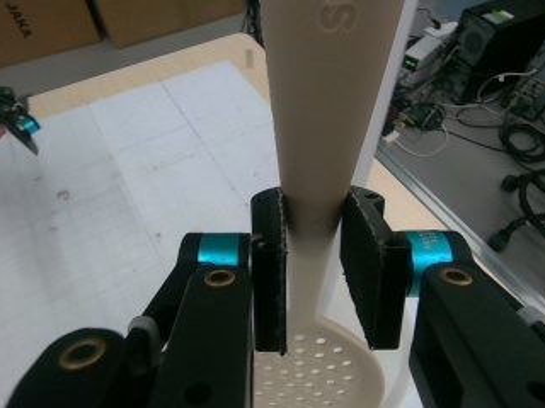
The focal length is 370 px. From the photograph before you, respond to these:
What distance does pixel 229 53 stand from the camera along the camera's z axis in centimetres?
71.5

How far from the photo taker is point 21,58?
1.74 m

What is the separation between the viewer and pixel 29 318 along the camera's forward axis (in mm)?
405

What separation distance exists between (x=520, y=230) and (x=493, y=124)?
51.6cm

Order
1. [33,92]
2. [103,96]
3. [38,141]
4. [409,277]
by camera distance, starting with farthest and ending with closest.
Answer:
[33,92], [103,96], [38,141], [409,277]

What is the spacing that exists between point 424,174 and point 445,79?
1.654 ft

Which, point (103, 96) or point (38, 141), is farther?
point (103, 96)

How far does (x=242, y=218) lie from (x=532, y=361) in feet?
1.44

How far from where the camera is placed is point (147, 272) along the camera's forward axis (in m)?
0.44

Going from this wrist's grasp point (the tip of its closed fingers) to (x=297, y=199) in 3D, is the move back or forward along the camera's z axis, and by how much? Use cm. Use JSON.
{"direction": "back", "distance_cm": 1.8}

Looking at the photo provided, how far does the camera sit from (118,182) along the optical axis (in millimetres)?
517

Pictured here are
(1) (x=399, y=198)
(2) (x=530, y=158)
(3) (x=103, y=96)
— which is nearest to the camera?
(1) (x=399, y=198)

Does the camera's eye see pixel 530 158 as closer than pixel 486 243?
No

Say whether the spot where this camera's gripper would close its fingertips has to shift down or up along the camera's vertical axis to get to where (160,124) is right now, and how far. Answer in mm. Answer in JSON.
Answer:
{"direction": "up", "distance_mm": 131}

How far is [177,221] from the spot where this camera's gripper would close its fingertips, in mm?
389

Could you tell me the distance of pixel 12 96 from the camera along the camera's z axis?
0.36 meters

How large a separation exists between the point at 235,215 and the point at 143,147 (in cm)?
19.1

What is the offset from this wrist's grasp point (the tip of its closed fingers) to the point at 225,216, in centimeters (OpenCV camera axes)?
(-7.0, 1.0, 37.0)

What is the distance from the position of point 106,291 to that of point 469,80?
5.088 ft

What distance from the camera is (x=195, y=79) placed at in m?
0.65

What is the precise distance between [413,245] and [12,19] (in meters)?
2.09

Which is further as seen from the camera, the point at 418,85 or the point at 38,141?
the point at 418,85

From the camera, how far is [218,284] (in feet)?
0.22

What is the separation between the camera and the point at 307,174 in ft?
0.28

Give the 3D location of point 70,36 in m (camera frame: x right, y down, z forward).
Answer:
(-0.970, -0.807, 1.772)

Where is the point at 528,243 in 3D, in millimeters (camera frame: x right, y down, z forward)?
(861, 135, 1229)

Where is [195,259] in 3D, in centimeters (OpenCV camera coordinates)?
(-1.7, 1.2, 8.1)
